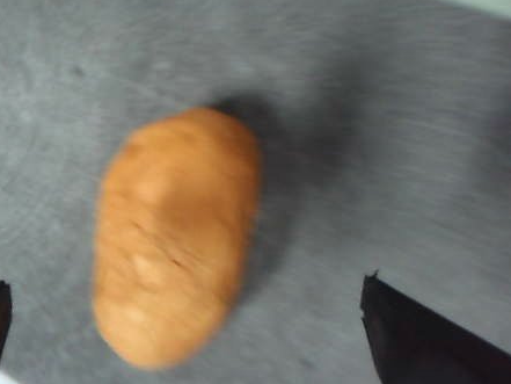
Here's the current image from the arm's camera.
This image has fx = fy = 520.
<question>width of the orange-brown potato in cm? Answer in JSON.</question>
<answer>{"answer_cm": 5.1}</answer>
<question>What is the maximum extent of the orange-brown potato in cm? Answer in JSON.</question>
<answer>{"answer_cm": 8.8}</answer>
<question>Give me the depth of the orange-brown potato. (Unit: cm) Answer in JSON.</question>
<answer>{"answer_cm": 16.3}</answer>
